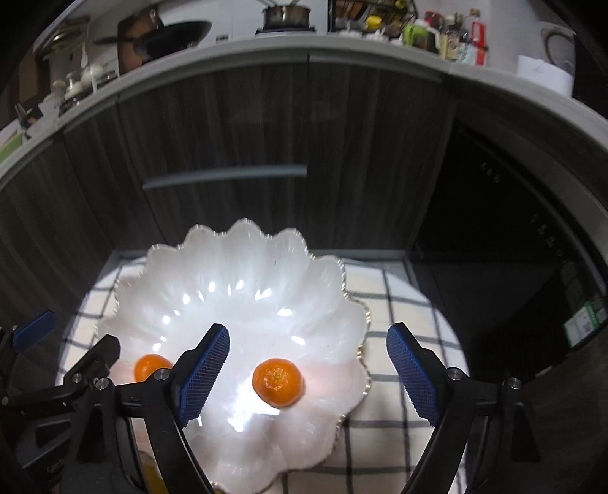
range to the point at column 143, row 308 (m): 0.231
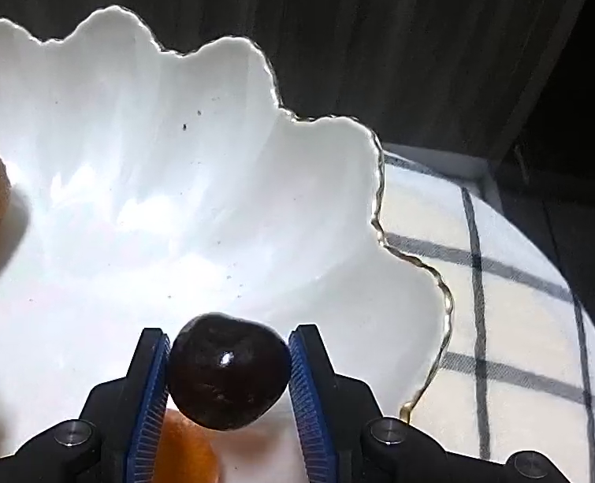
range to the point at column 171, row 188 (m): 0.205
